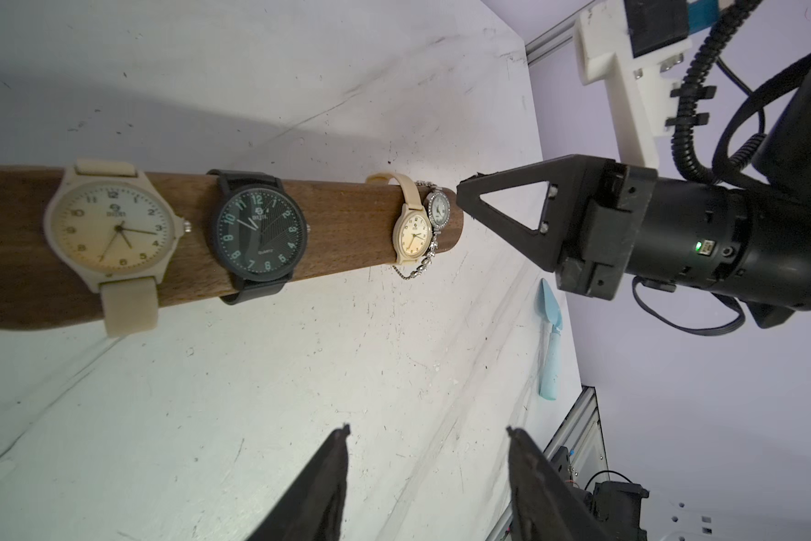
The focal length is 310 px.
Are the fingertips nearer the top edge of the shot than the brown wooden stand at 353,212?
No.
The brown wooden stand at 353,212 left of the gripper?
Yes.
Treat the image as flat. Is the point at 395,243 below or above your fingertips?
Above.
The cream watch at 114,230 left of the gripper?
Yes.
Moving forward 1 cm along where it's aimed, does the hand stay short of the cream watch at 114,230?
Yes.
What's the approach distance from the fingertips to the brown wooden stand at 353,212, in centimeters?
11.3 cm.
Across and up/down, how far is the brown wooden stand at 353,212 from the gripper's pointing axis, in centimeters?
Left by 4.6 cm; up by 3.5 cm.
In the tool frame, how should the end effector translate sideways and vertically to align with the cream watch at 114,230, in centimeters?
Left by 10.6 cm; up by 5.3 cm.
